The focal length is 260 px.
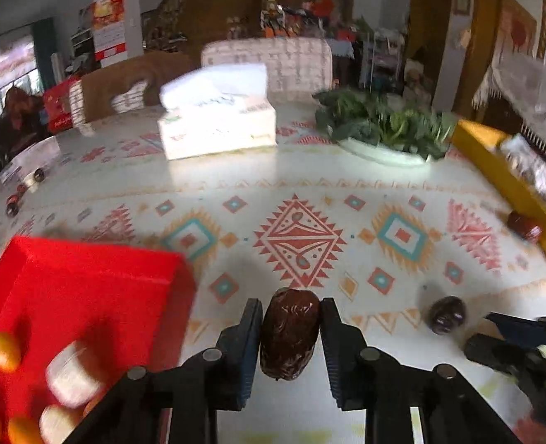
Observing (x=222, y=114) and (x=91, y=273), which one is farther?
(x=222, y=114)

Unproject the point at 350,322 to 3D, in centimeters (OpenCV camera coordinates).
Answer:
(4.8, 6.3, 14.7)

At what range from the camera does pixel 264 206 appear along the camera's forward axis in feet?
0.75

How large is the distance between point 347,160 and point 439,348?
0.23 m

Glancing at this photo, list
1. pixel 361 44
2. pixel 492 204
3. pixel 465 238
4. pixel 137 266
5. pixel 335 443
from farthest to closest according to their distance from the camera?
pixel 361 44 > pixel 492 204 > pixel 465 238 > pixel 137 266 > pixel 335 443

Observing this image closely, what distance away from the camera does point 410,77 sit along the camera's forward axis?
8.788 feet

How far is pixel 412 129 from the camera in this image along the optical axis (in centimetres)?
25.7

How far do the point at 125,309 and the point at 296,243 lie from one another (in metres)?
0.14

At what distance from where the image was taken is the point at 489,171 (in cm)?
27.4

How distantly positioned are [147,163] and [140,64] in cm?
56.6

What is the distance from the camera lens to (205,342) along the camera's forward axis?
0.457ft

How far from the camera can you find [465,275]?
0.542 feet

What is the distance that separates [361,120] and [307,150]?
0.08 m

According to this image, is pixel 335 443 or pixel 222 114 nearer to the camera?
pixel 335 443

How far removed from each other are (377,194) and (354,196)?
2.6 cm

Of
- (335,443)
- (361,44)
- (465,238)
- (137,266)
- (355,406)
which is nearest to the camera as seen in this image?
(355,406)

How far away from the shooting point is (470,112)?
5.792ft

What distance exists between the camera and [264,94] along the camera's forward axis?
11.49 inches

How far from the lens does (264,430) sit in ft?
0.33

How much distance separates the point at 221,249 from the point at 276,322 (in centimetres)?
10.3

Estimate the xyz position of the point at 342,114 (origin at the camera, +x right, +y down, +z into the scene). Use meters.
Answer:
(0.092, -0.148, 0.317)

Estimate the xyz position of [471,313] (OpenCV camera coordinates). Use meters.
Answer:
(0.149, 0.067, 0.140)

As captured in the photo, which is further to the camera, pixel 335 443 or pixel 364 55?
pixel 364 55
